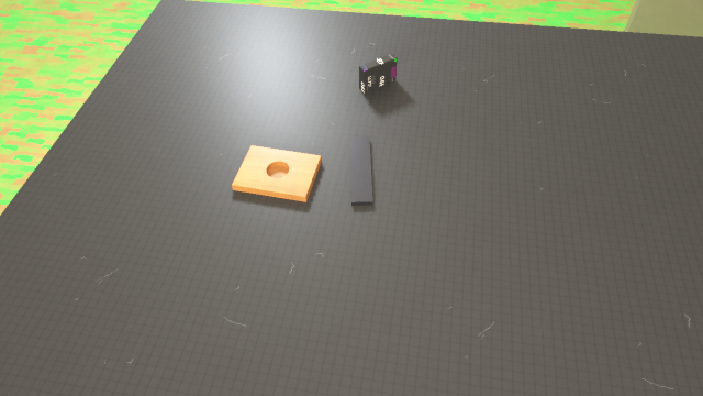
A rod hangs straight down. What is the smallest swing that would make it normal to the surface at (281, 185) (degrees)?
approximately 0°
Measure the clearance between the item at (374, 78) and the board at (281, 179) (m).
approximately 0.136 m
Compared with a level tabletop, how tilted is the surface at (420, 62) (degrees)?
approximately 0°
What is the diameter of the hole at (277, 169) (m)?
approximately 0.027 m
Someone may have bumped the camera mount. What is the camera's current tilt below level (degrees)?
approximately 50°
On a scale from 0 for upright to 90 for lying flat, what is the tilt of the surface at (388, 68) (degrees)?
approximately 0°
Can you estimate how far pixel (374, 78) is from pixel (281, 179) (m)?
approximately 0.205 m
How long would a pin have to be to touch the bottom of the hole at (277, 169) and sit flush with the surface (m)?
approximately 0.007 m
